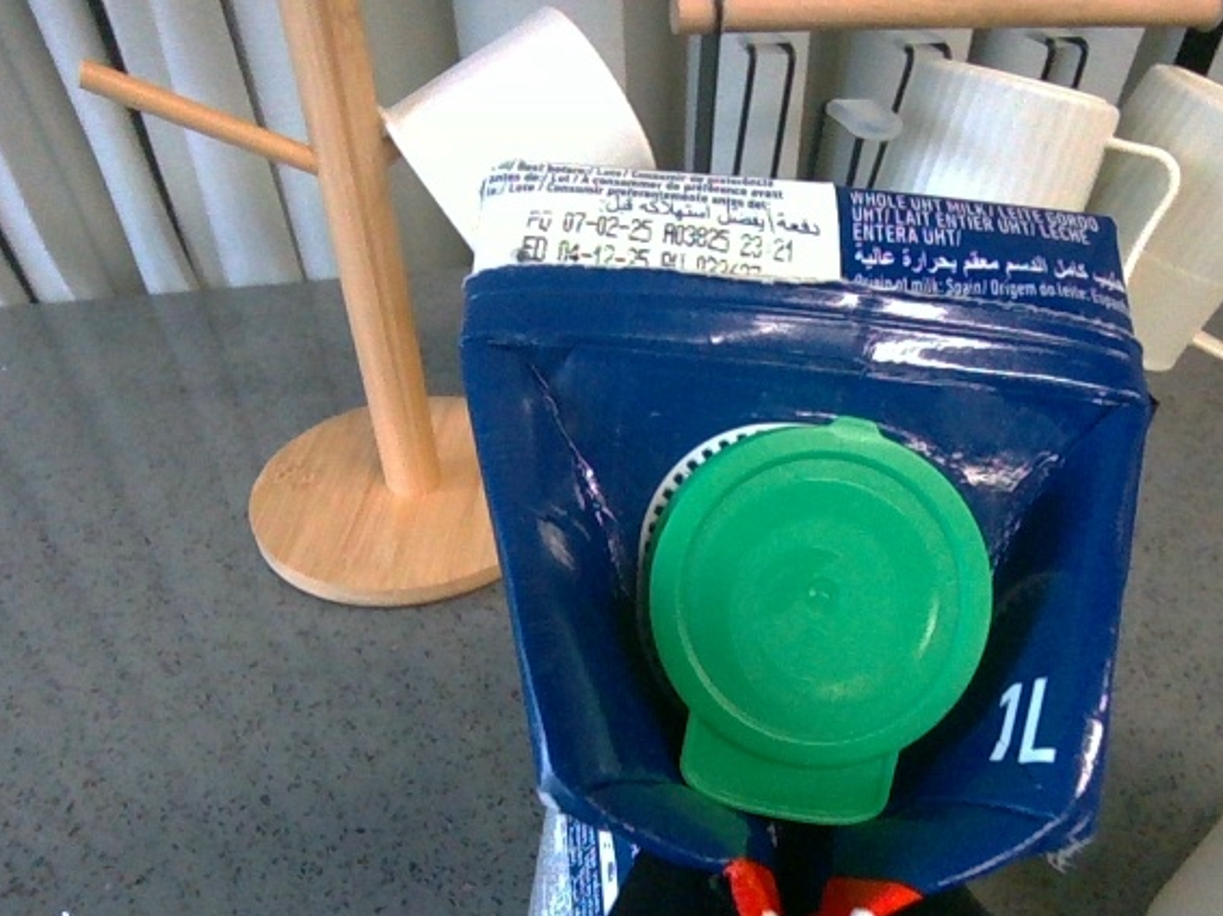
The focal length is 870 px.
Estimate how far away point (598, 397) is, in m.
0.08
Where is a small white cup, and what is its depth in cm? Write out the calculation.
Location: (535, 96)
Opposite edges: (433, 194), (613, 77)
Span in pixels = sqrt((613 - 433)**2 + (194 - 77)**2) = 215 px
Physical span ~ 6.8 cm
Depth = focal length * physical span / span in pixels = 870 * 6.8 / 215 = 27.5 cm
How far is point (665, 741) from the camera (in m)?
0.08
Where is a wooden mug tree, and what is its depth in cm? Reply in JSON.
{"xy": [369, 507], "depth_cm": 34.5}
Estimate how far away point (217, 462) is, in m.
0.39
